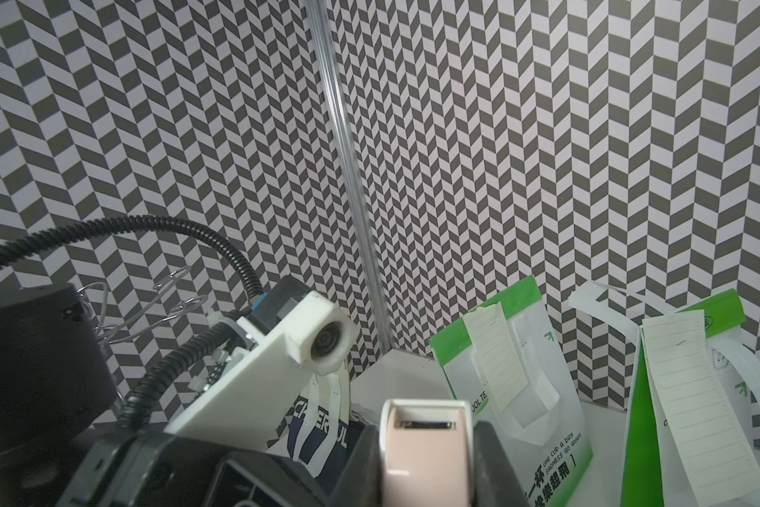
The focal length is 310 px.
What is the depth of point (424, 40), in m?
0.556
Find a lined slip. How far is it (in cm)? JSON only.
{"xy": [494, 358], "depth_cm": 37.1}
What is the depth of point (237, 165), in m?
0.581
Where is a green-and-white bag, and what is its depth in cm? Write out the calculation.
Location: (542, 453)
Opposite edges: (479, 306), (568, 501)
Size in the image = sqrt((568 - 479)^2 + (501 - 306)^2) = 214 px
Real size ≈ 28.0 cm
Distance = focal length * real size / size in the image = 310 * 28.0 / 214 = 40.6 cm
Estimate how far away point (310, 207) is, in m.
0.698
